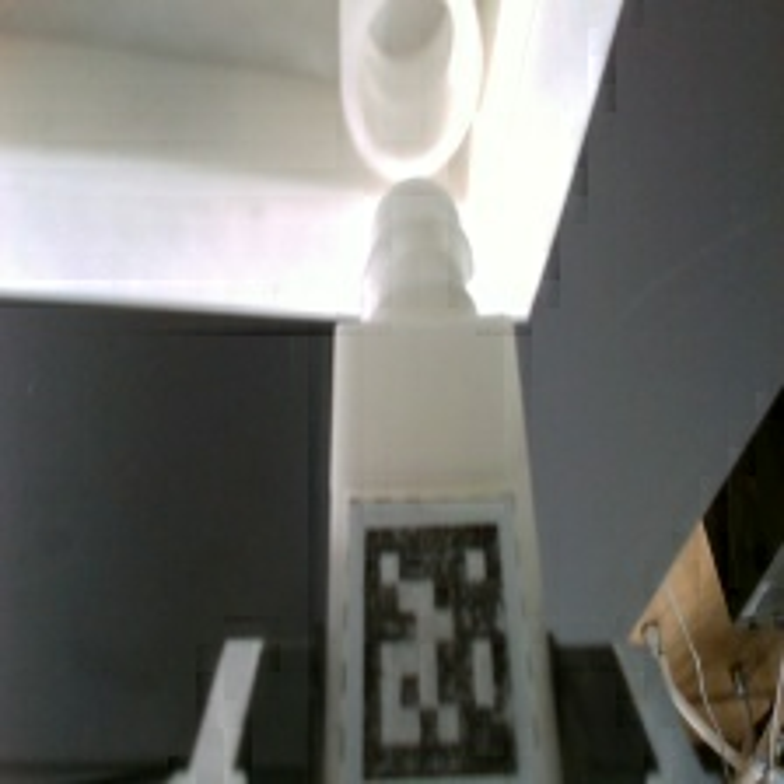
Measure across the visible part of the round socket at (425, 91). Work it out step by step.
Actual span: about 3.3 cm
Edge pixels: (341, 91), (477, 91)
Span in the image = 477 - 341 = 136 px
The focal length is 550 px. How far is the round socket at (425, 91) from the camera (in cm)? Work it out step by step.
Depth = focal length * actual span / span in the image = 550 * 3.3 / 136 = 13.3 cm
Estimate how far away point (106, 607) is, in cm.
28.1
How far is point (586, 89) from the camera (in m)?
0.141
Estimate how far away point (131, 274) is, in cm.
15.0
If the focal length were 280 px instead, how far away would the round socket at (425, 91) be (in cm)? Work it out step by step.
Depth = focal length * actual span / span in the image = 280 * 3.3 / 136 = 6.8 cm
